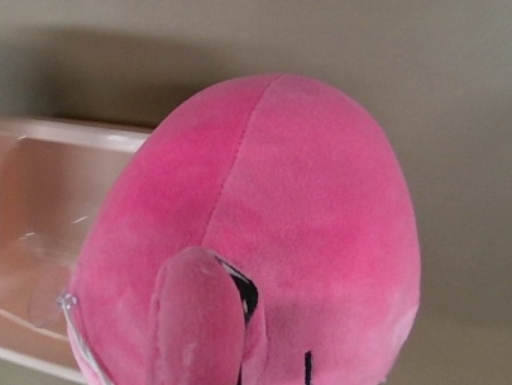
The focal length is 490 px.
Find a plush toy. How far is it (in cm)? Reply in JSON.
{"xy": [252, 246], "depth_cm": 16.7}
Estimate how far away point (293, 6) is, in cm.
43.7
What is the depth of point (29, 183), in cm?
55.9
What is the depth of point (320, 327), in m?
0.170
